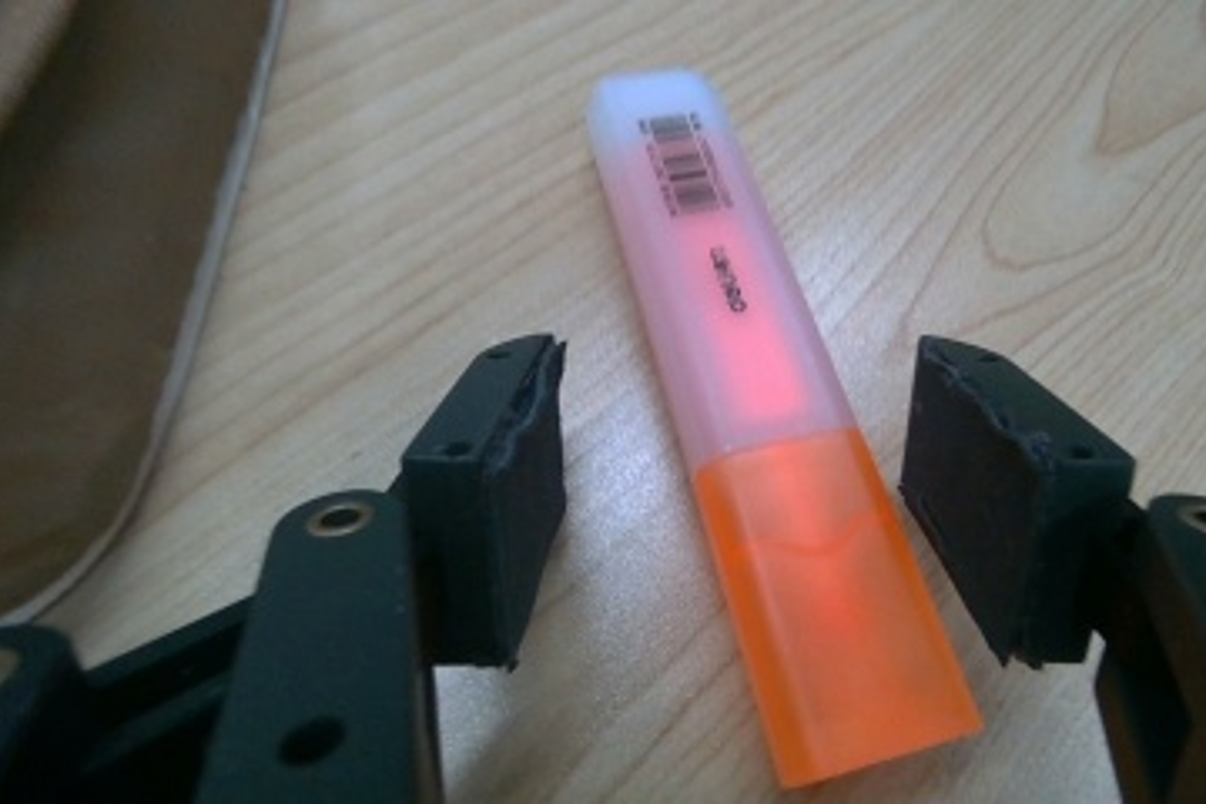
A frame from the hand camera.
How wide is the orange highlighter, for grasping purposes, in centimetres?
About 2.5cm
Compute the depth of the orange highlighter in camera coordinates. Answer in centimetres.
About 9.8cm
What depth does the camera see the brown case at, in centimetres?
About 10.0cm
